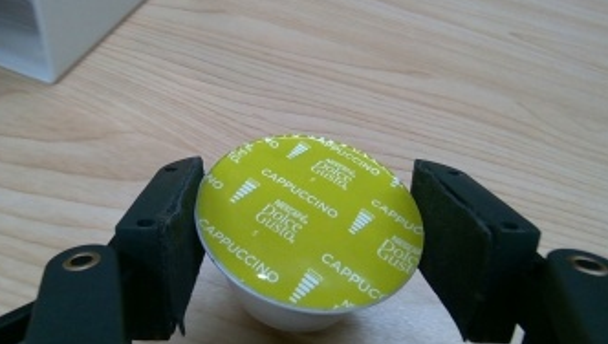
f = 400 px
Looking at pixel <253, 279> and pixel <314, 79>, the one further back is pixel <314, 79>.
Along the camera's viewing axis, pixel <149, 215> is 7.2 centimeters out.
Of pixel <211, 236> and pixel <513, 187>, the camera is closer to pixel <211, 236>.
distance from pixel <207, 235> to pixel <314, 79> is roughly 12.5 centimeters
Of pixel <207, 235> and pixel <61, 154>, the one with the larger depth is pixel <61, 154>.
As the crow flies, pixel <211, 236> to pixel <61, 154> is 9.9 centimeters.
